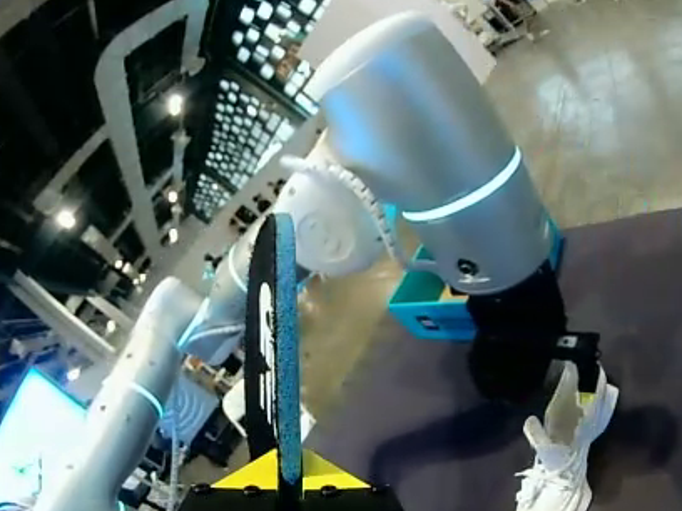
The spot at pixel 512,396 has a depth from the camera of 0.56 m.
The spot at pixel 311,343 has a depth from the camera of 3.62 m.
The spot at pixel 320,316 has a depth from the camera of 3.93 m.
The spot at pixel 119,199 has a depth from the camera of 6.71 m.
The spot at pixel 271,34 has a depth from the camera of 6.00 m.
